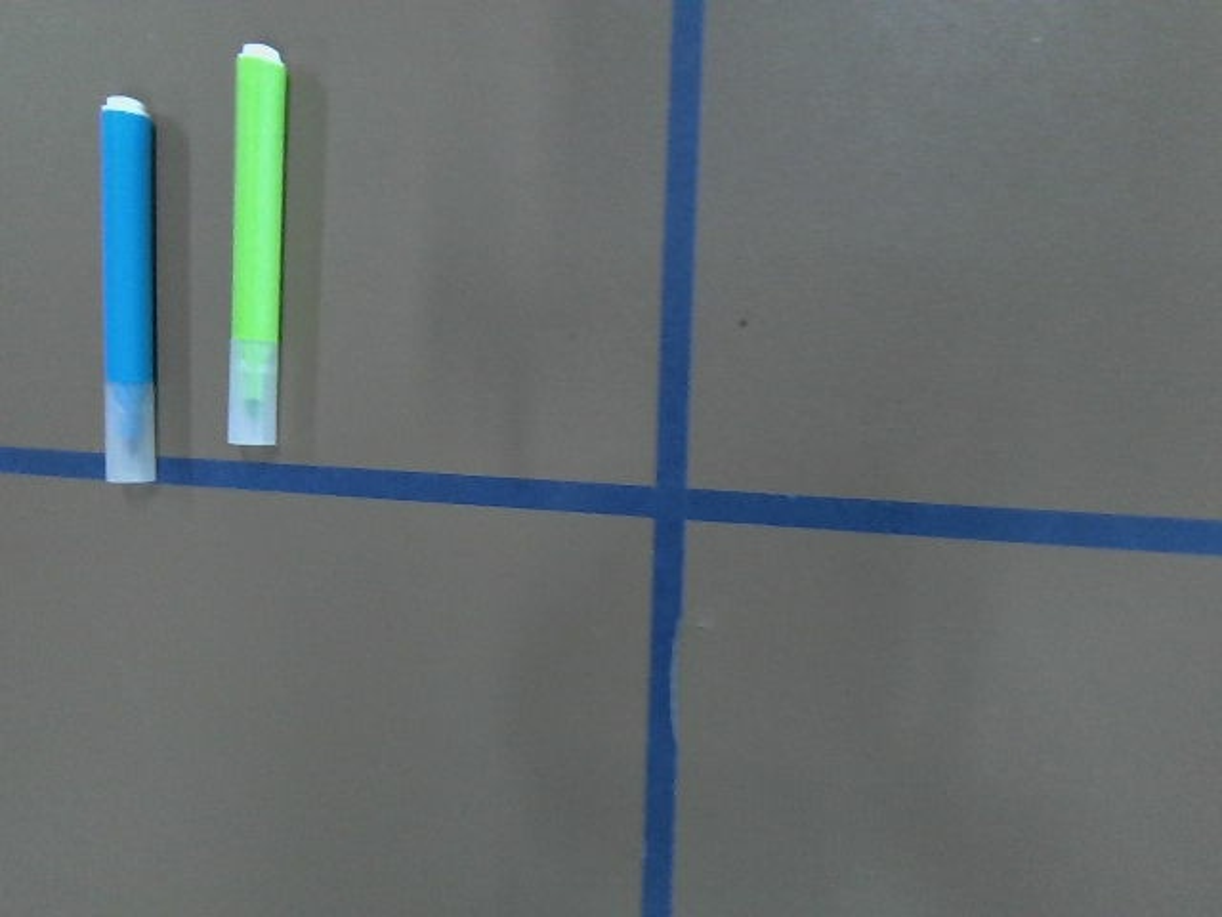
How far into the scene is the blue pen, counting from the camera? Use a full sentence.
The estimated depth of the blue pen from the camera is 30.2 cm.
From end to end, how long is the blue pen? Use a full sentence.
From one end to the other, the blue pen is roughly 13.4 cm.
